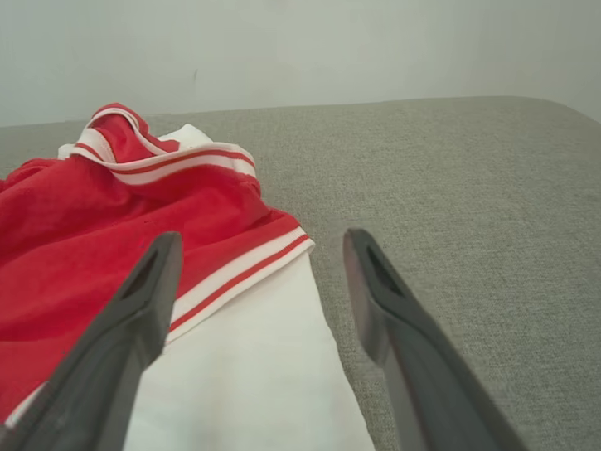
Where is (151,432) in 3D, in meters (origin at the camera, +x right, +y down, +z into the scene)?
(-0.055, 0.076, 0.151)

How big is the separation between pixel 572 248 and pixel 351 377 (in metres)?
0.147

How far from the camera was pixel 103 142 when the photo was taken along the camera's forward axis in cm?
20.7

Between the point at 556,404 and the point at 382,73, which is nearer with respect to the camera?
the point at 556,404

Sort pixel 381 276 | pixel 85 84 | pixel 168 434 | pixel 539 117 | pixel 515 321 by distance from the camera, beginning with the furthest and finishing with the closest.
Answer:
1. pixel 85 84
2. pixel 539 117
3. pixel 515 321
4. pixel 168 434
5. pixel 381 276

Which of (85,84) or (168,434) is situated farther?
(85,84)

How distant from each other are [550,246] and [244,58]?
0.394m

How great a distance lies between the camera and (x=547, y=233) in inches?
9.29

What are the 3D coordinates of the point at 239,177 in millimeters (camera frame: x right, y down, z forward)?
(-31, -25, 203)

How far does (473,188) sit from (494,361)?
0.123 metres

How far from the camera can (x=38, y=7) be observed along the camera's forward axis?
0.421 metres

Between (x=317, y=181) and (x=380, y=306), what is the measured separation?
190 mm

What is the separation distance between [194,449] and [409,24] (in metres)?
0.499

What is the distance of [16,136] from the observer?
310 mm

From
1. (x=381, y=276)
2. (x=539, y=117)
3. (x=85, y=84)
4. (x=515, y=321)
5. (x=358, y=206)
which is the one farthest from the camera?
(x=85, y=84)

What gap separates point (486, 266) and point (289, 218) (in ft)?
0.340

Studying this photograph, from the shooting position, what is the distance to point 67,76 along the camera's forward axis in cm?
46.8

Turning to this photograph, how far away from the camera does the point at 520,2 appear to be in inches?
19.11

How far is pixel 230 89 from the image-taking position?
0.504 metres

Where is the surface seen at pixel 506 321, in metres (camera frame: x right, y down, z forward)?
(0.093, 0.043, 0.192)

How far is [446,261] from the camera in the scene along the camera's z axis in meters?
0.216

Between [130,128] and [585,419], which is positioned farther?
[130,128]

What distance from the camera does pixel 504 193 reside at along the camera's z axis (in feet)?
0.863
